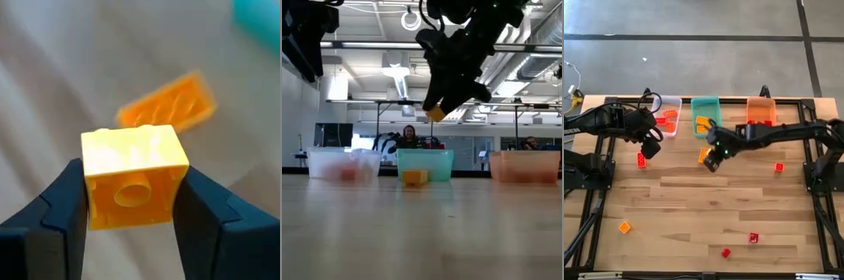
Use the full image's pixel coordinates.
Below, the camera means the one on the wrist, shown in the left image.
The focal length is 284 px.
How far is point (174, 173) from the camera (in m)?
0.09
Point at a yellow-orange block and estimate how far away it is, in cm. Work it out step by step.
Location: (169, 105)
Edge pixels: (155, 90), (176, 132)
Size in pixels = √((176 - 155)² + (132 - 90)²) = 47 px
Real size ≈ 3.4 cm
Depth = focal length × real size / size in pixels = 284 × 3.4 / 47 = 20.5 cm
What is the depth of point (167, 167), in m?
0.09
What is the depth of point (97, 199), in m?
0.09
